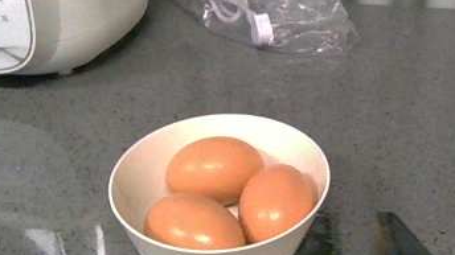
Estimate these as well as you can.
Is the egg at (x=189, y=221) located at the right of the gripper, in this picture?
nope

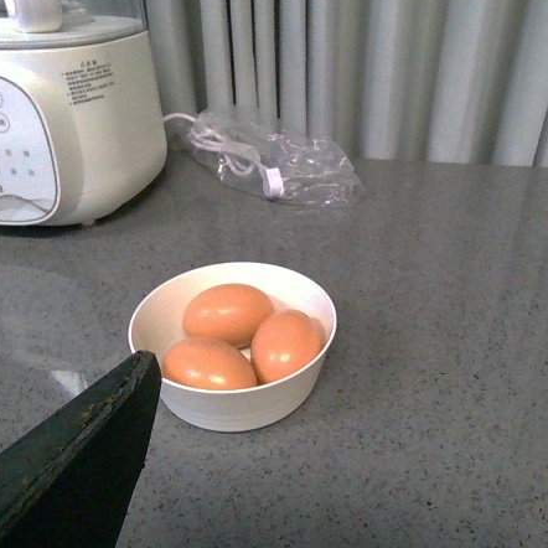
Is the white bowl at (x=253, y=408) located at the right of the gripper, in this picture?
nope

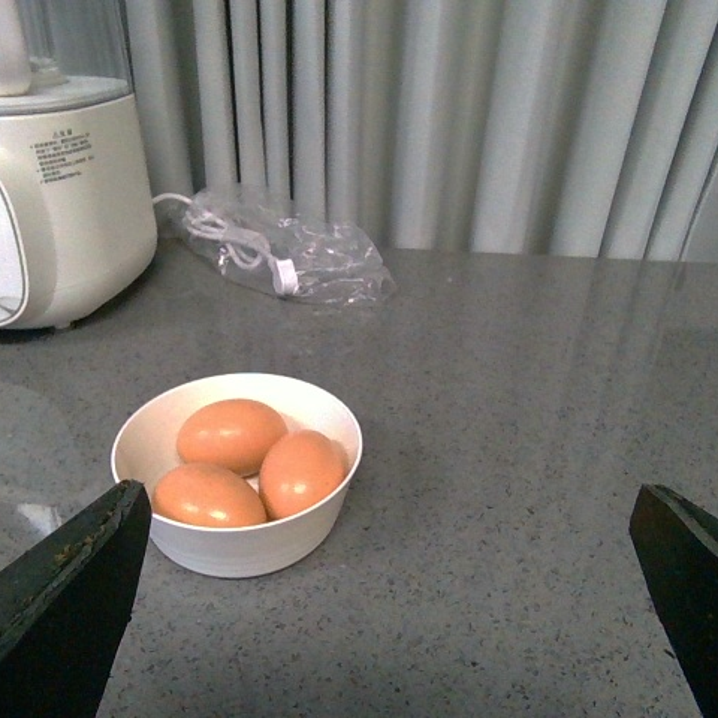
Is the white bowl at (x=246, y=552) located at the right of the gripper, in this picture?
nope

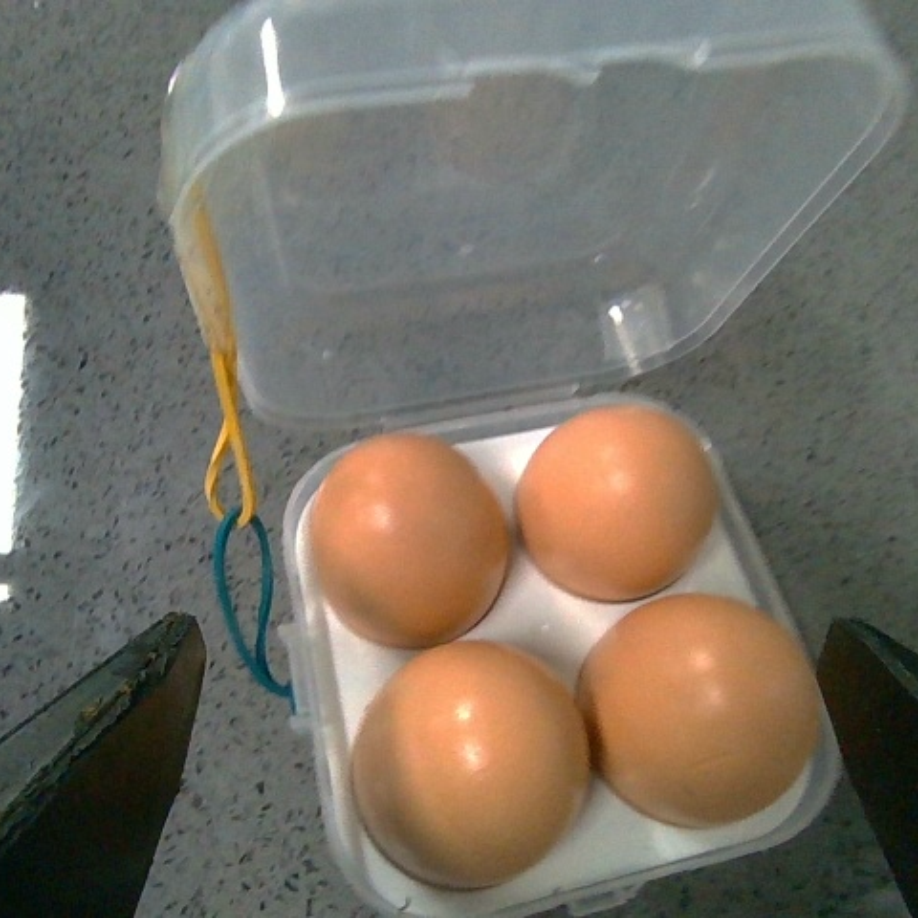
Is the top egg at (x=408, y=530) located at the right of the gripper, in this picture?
nope

